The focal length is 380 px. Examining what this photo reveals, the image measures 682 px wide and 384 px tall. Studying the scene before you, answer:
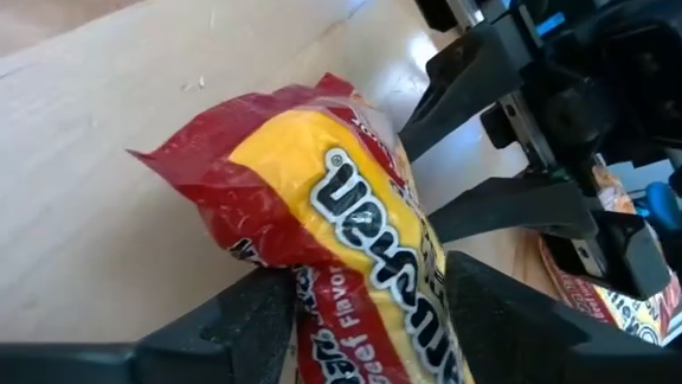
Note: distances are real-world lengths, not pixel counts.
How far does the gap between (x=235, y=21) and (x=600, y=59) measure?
5.72 inches

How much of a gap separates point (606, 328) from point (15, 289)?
0.120 m

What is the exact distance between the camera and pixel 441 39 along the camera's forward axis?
294 millimetres

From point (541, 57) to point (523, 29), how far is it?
14mm

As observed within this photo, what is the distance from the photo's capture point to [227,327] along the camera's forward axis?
62 millimetres

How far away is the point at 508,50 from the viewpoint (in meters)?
0.153

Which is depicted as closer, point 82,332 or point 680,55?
point 82,332

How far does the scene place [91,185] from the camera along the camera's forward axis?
0.102 meters

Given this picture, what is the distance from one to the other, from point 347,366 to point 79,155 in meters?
0.091

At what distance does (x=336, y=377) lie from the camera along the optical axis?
0.100m

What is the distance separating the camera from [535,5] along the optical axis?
0.166 meters

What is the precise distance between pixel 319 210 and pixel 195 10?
0.105m

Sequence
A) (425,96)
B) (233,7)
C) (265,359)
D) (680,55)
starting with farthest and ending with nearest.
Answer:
(425,96) → (233,7) → (680,55) → (265,359)

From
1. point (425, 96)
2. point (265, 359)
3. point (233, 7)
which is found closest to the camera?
point (265, 359)

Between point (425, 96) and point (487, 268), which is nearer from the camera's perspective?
point (487, 268)

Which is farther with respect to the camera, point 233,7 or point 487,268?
point 233,7

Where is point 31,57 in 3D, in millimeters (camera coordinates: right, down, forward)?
(-84, -37, 102)

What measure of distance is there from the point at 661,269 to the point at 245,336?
0.187 m

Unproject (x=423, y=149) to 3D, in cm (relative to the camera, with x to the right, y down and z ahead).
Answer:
(3.5, -1.8, 16.6)

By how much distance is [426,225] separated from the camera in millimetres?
111

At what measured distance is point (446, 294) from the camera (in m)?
0.104

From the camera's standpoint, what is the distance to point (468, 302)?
90mm

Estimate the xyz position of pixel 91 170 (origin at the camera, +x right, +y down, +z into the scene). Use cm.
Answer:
(-6.8, -0.6, 10.3)
